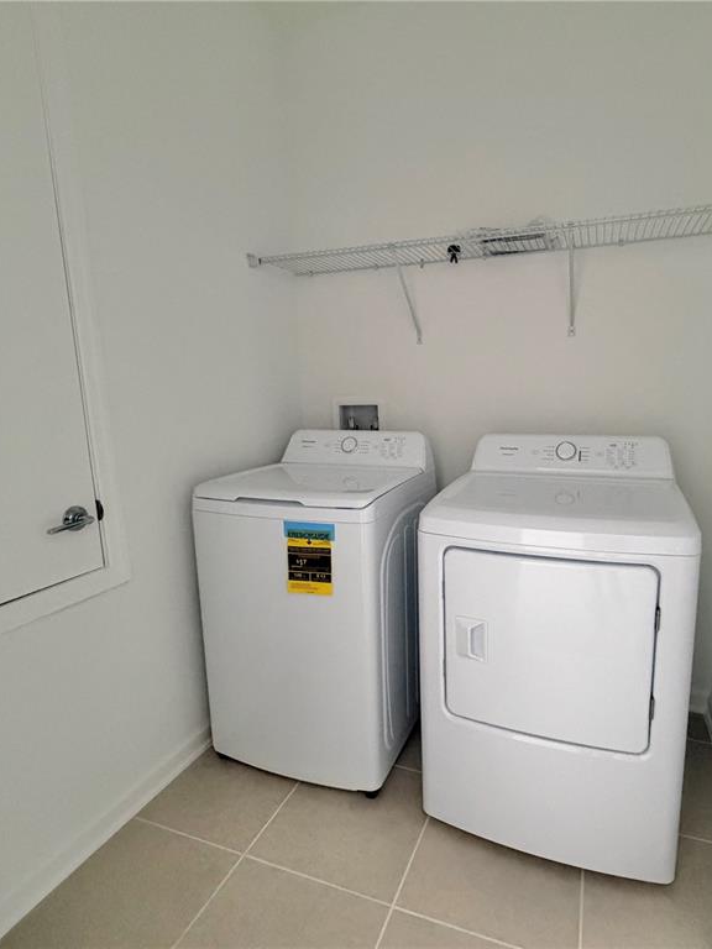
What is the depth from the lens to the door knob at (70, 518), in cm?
133.3
